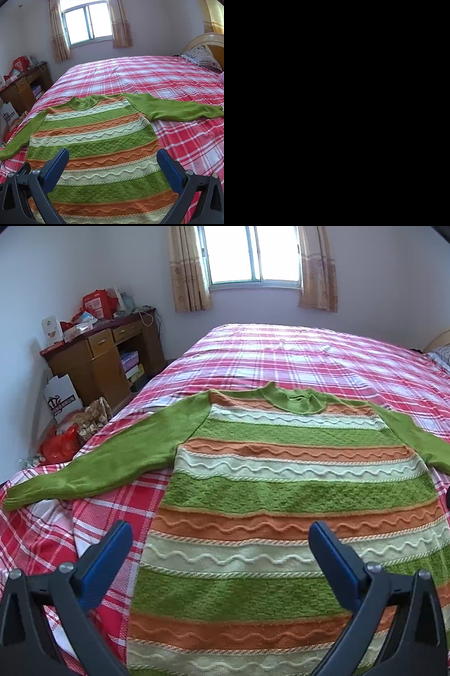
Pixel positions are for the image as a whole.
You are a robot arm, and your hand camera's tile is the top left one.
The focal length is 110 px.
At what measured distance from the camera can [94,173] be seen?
0.201 metres

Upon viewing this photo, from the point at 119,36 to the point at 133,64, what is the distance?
1.273m

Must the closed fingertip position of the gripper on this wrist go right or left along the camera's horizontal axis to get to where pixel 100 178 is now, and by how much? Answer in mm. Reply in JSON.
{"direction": "left", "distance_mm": 26}

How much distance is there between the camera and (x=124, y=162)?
0.701 feet

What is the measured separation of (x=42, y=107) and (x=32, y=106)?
1325 millimetres

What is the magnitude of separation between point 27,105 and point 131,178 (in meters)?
1.755

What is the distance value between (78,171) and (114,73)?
652 mm

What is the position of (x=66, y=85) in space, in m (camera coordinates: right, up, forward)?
(-0.309, 0.181, 0.655)

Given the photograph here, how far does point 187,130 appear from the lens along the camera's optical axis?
0.247m

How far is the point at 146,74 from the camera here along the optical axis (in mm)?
623

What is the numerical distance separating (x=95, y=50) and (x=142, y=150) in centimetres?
215.0

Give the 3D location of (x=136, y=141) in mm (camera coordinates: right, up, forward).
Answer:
(61, -73, 249)

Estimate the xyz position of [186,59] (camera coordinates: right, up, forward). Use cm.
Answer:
(97.0, 70.7, 101.2)

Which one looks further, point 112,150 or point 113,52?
point 113,52

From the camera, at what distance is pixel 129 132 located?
28.0 centimetres

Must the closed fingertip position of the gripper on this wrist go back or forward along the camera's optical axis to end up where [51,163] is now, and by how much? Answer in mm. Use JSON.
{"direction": "back", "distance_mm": 47}

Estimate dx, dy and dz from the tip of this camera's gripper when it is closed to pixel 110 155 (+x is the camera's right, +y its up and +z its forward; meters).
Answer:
(-0.006, -0.057, 0.104)

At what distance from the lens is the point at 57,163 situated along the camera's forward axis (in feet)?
0.278

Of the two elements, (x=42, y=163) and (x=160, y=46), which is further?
(x=160, y=46)

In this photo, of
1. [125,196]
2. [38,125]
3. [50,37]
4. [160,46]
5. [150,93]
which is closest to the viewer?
[125,196]

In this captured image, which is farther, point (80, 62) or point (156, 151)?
point (80, 62)

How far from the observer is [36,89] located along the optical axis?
156.5cm

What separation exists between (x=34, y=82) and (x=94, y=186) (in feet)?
7.349

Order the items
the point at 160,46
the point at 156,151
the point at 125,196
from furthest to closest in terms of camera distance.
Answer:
the point at 160,46, the point at 156,151, the point at 125,196

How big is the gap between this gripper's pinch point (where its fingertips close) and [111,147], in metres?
0.128

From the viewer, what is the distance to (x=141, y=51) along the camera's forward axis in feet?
6.102

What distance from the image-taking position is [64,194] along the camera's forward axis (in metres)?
0.162
